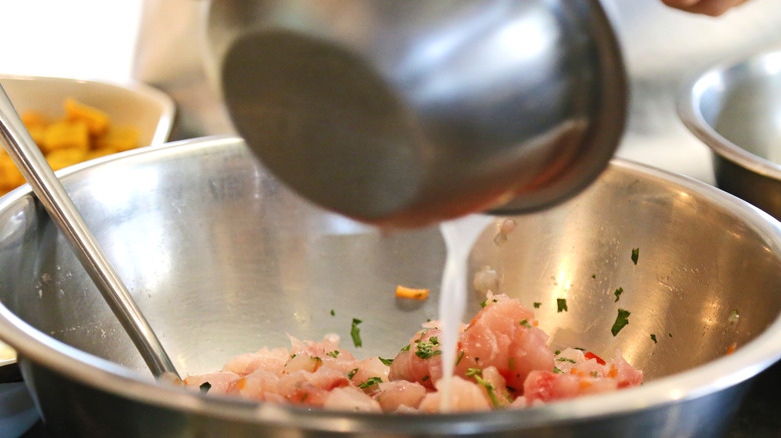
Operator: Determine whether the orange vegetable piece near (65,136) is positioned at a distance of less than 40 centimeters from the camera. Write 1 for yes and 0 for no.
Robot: 0
